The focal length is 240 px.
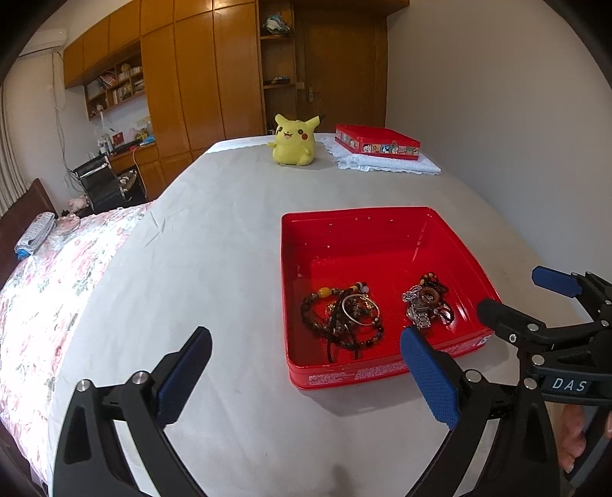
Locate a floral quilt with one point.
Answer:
(57, 275)

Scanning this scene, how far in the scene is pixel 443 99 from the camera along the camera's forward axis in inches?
45.93

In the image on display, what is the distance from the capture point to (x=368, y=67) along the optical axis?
1.848 metres

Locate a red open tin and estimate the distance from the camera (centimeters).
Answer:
[367,222], 35.4 centimeters

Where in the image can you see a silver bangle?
[343, 307]

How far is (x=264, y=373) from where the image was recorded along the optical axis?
0.227 metres

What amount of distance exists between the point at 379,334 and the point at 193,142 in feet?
7.390

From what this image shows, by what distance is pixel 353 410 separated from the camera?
0.194 m

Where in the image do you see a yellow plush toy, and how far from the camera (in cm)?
(293, 141), 58.8 cm

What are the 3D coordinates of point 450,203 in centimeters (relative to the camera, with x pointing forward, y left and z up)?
(50.0, -36.4, 14.5)

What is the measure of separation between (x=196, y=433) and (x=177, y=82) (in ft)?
7.691

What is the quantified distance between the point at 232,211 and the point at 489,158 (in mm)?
1349

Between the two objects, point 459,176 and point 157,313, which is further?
point 459,176

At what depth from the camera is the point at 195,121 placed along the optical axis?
65.74 inches

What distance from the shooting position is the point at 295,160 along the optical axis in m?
0.642

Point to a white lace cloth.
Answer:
(386,163)

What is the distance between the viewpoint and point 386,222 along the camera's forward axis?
14.07 inches

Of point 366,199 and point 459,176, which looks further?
point 459,176

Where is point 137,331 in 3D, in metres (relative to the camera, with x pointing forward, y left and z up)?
(0.257, 0.237, -0.100)

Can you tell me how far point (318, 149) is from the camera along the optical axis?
2.595 ft

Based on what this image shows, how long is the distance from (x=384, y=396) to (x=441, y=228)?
25.9 cm

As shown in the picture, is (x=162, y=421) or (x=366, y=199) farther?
(x=366, y=199)
